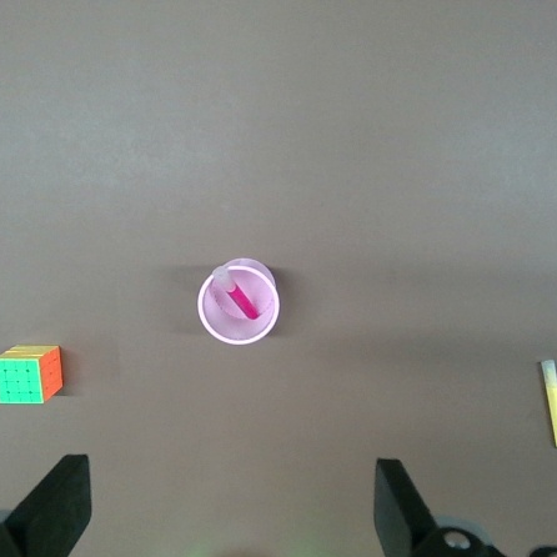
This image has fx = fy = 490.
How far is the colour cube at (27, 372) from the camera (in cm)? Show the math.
True span ≈ 7.6 cm
Edges: (27, 345), (27, 402)
Apparent span = 402 − 345 = 57 px
Distance = focal length × true span ÷ apparent span = 490 × 7.6 ÷ 57 = 65.3 cm
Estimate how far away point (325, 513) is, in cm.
69.7
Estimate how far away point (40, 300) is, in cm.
64.5
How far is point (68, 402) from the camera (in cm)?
67.5
